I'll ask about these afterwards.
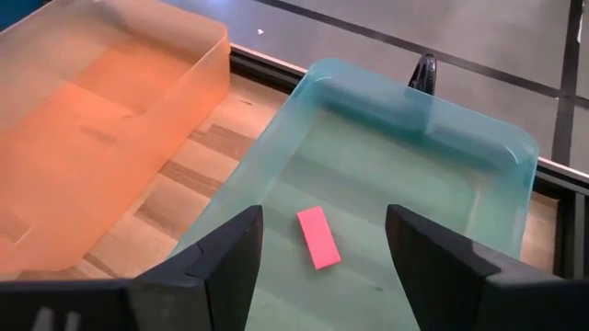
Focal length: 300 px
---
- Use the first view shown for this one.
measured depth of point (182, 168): 28.1 centimeters
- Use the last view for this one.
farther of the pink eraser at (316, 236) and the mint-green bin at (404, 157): the mint-green bin
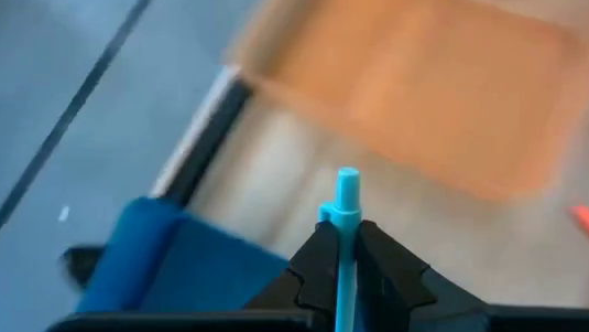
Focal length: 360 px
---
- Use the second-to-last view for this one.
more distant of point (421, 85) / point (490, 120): point (421, 85)
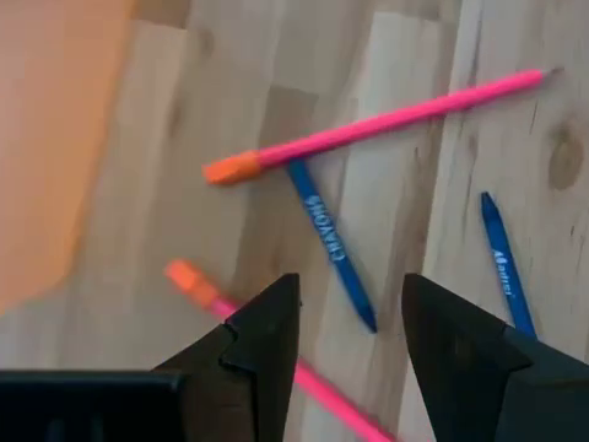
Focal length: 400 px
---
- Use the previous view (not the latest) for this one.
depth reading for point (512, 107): 28.0 centimeters
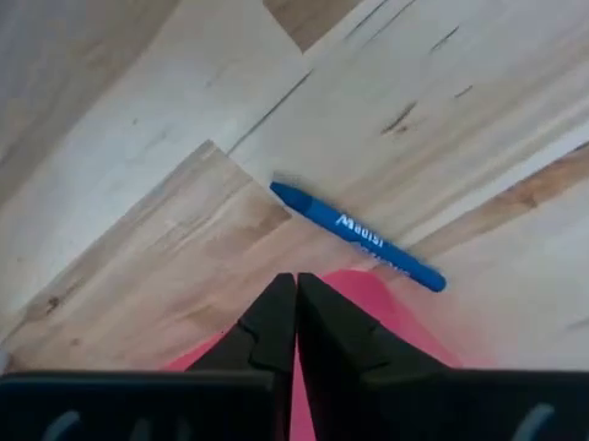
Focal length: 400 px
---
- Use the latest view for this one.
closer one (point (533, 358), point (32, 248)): point (32, 248)
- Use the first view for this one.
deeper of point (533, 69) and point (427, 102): point (533, 69)
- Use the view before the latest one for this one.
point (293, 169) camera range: 18.4 centimeters
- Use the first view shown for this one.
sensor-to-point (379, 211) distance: 26.2 centimeters
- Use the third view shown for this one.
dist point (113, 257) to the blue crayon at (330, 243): 9.9 centimeters
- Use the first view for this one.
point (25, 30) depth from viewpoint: 29.1 centimeters
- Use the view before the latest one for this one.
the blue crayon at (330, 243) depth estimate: 18.1 centimeters
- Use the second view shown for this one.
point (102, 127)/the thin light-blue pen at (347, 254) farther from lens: point (102, 127)
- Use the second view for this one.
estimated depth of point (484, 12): 30.8 centimeters
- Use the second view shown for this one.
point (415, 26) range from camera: 32.3 centimeters
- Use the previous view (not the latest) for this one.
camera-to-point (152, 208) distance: 18.7 centimeters
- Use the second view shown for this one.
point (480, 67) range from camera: 29.6 centimeters
